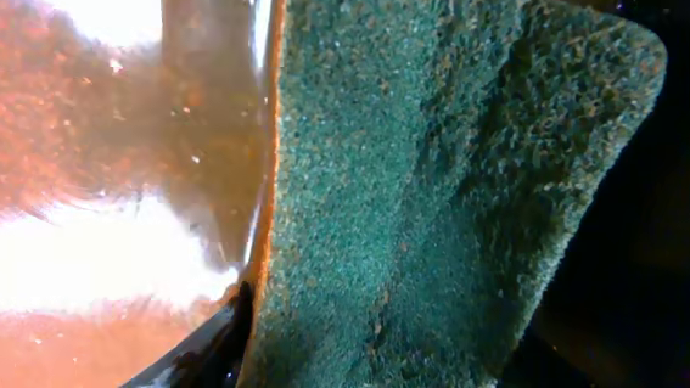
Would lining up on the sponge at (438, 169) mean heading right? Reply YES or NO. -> YES
